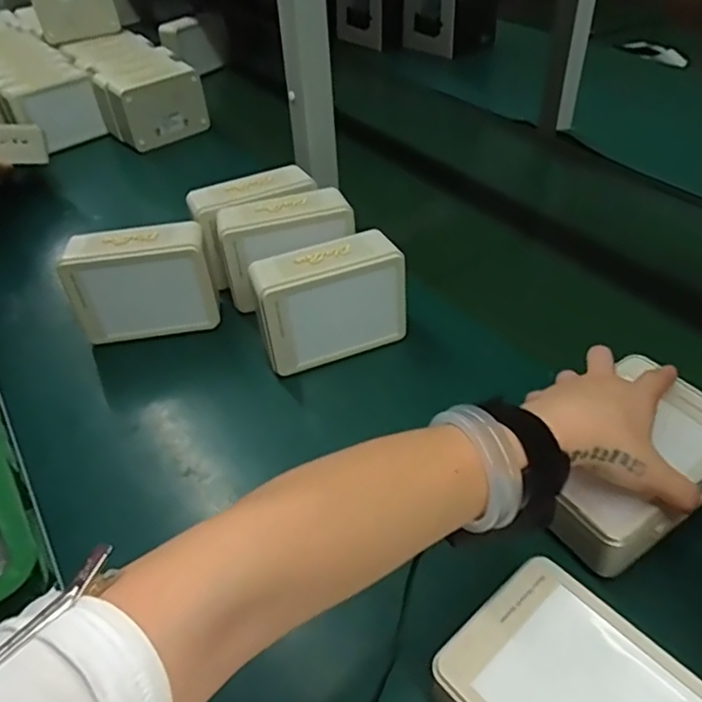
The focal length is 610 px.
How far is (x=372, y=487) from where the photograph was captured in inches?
10.48

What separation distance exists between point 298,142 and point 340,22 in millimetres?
724

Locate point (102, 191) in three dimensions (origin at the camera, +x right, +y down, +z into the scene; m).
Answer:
(-0.402, -0.258, 0.979)

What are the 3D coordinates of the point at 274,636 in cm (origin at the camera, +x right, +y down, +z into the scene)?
(-3.3, 12.1, 25.7)

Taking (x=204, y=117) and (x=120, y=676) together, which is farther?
(x=204, y=117)

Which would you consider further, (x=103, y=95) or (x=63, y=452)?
(x=103, y=95)

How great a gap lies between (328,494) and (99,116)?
36.14 inches

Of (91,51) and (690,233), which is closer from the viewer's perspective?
(690,233)

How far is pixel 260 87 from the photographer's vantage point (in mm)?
1261

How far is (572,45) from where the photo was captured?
0.85 metres

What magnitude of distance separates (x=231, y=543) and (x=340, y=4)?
126.8cm

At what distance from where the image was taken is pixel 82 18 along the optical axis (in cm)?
100.5

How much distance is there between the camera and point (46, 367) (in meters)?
0.62

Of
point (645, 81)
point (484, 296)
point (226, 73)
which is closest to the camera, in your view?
point (484, 296)

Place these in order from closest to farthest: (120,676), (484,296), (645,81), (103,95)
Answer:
(120,676) < (484,296) < (103,95) < (645,81)

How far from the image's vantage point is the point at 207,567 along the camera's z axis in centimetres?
23.7

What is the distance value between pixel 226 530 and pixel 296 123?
21.37 inches

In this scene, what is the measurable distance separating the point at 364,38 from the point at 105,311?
938 millimetres

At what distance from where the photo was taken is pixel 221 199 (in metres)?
0.64

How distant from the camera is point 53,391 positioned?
0.60 m

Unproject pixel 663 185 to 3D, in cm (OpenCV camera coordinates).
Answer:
(45.2, -23.9, 87.6)

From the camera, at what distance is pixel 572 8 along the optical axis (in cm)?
82.0

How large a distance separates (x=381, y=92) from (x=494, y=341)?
71.0 centimetres
